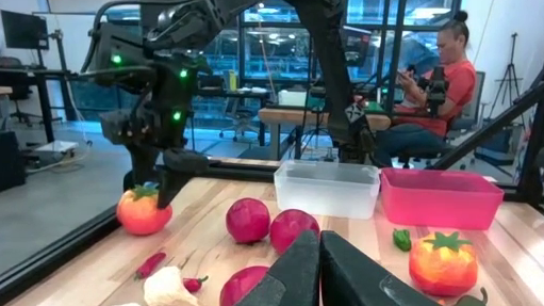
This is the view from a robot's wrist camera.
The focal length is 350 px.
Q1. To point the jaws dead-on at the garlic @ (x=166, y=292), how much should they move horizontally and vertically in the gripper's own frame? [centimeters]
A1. The in-plane displacement from the gripper axis to the garlic @ (x=166, y=292) amounts to 13.4 cm to the left and 16.5 cm down.

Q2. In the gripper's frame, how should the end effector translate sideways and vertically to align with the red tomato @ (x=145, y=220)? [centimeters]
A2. It's 21.6 cm to the left and 15.7 cm down.

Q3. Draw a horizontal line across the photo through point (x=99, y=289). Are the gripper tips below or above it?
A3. In the photo, the gripper tips are above point (x=99, y=289).

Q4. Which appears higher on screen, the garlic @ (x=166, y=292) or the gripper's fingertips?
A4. The gripper's fingertips are higher in the image.

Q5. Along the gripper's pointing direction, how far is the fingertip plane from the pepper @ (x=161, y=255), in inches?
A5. About 11.8 in, forward only.

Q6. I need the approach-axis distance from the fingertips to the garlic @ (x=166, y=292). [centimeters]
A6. Approximately 19.7 cm.

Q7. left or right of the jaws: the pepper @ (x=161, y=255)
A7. Left!

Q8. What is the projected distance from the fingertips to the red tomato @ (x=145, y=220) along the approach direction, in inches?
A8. About 13.9 in, forward only.

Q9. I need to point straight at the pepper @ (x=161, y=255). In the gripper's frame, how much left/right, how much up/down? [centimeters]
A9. The sideways and vertical offset from the gripper's axis to the pepper @ (x=161, y=255) is 17.7 cm to the left and 18.3 cm down.

